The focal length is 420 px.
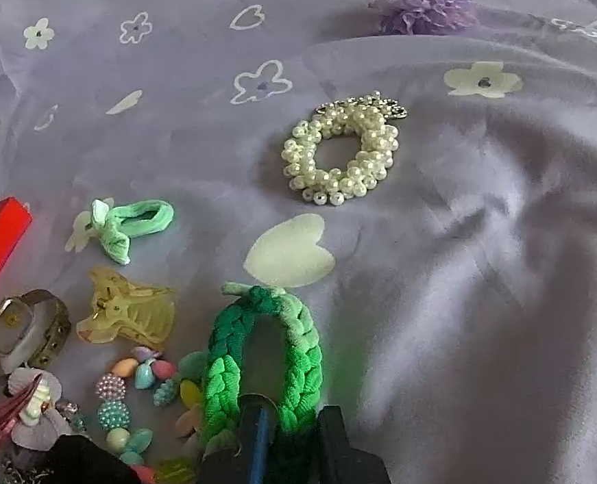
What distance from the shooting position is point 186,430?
0.127 m

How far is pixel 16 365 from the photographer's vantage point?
0.604ft

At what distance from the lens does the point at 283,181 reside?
0.659 ft

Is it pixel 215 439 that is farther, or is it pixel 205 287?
pixel 205 287

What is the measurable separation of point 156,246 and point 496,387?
16.4 cm

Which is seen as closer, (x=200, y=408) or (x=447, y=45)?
(x=200, y=408)

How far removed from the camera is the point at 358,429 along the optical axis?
10.8 centimetres

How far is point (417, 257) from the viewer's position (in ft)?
0.482

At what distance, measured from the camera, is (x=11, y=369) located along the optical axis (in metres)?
0.183

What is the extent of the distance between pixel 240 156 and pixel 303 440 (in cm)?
15.8

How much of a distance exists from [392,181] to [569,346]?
3.99 inches

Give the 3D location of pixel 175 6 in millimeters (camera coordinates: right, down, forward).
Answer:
(-134, -272, 410)

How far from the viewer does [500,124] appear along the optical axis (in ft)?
0.567

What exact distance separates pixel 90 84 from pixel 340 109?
1.088 ft

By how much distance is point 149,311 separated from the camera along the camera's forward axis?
0.538 feet

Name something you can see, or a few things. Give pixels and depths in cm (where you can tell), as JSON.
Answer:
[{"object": "pastel bead bracelet", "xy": [140, 380]}, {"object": "purple scrunchie", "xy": [424, 8], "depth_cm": 25.1}, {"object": "green braided hair tie", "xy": [263, 361]}, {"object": "pearl bracelet", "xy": [342, 152]}, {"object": "purple flowered bedsheet", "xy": [520, 265], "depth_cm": 13.1}]

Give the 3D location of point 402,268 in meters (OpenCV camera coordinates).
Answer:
(0.036, 0.009, 0.145)

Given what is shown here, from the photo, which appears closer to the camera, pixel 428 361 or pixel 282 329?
pixel 428 361
